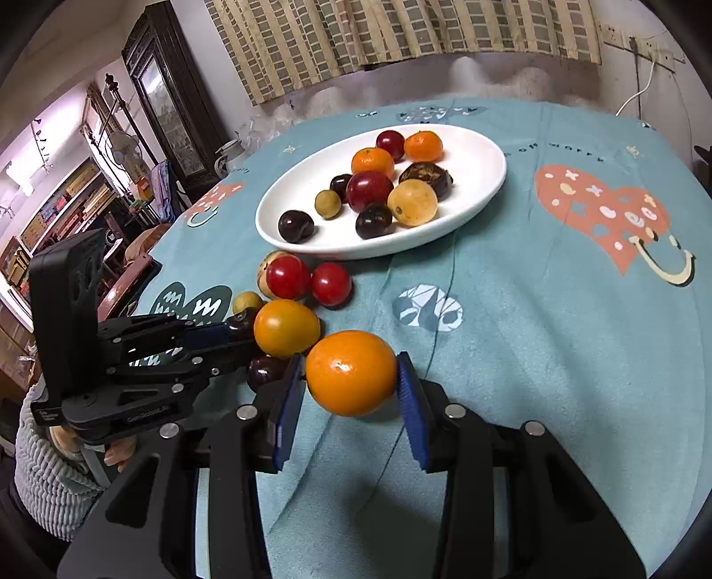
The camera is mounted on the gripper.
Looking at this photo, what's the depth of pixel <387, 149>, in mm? 286 mm
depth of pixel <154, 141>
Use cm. 133.7 cm
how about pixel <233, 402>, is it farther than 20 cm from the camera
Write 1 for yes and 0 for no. 0
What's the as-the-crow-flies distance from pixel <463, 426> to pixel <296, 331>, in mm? 114 mm
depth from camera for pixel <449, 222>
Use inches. 6.5 in
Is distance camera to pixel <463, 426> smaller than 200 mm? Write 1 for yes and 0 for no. 1
